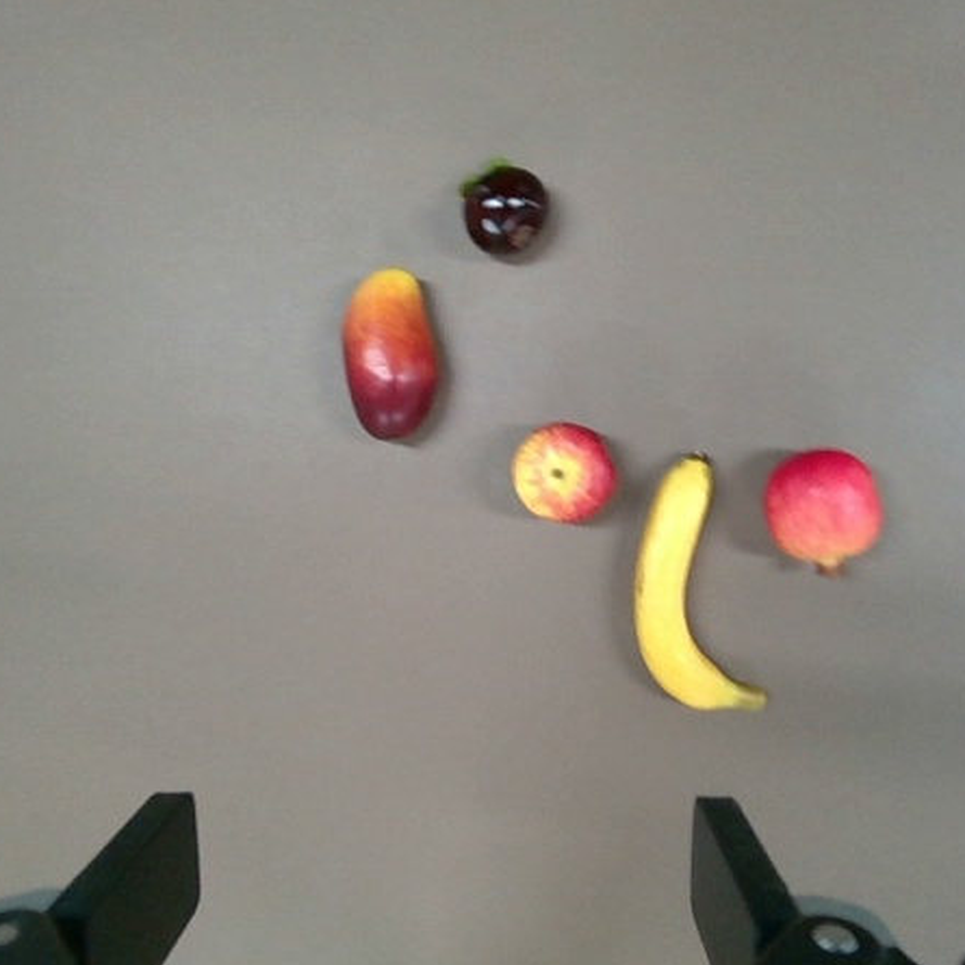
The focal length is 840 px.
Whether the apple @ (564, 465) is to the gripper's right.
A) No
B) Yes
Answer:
B)
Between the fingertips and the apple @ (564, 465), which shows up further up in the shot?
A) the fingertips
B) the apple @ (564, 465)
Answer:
B)
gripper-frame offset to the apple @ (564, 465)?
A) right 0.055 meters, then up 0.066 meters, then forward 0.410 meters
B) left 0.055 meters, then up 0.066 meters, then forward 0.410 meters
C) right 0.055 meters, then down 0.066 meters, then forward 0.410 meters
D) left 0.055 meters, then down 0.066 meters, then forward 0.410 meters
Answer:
A)
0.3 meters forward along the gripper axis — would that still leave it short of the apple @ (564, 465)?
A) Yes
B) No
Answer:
A)
